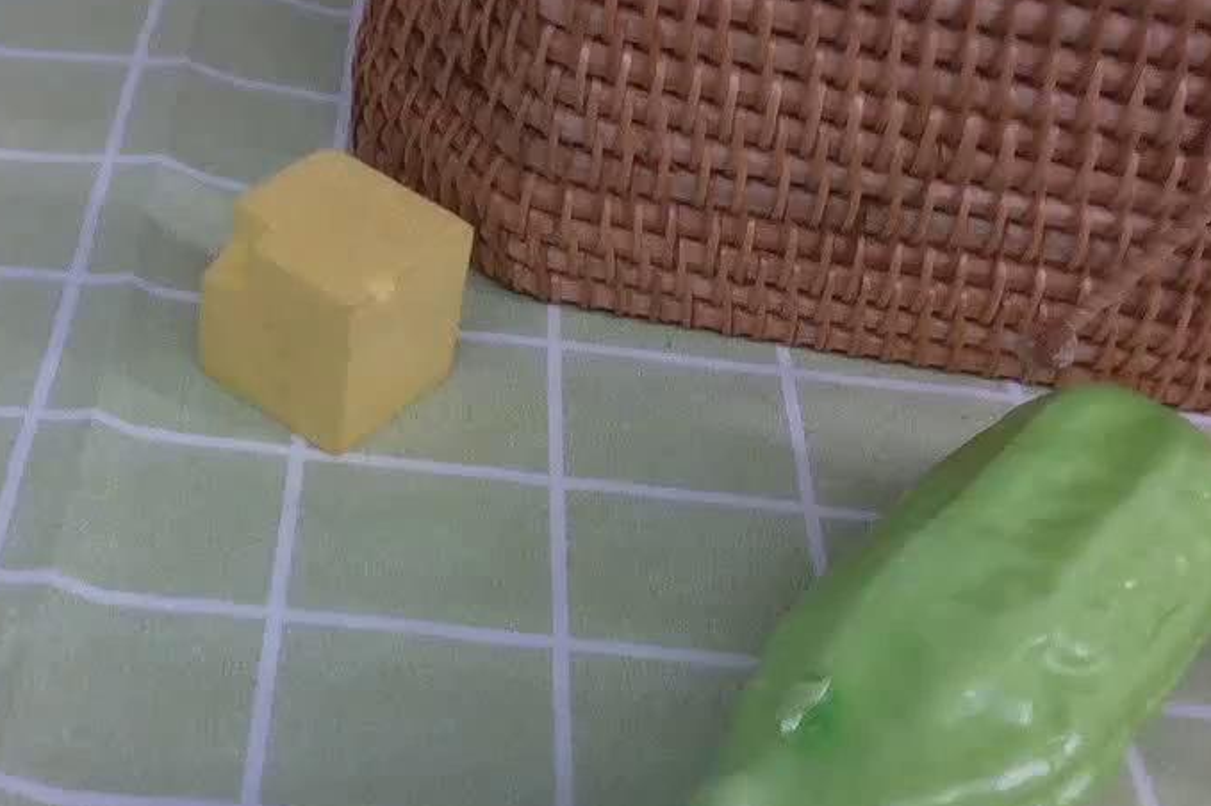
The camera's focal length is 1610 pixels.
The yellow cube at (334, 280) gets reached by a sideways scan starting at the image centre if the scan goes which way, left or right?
left

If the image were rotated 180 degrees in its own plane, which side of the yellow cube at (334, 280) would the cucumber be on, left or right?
left

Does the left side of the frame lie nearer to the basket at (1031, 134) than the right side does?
no

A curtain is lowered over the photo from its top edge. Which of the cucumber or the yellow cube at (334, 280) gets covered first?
the yellow cube

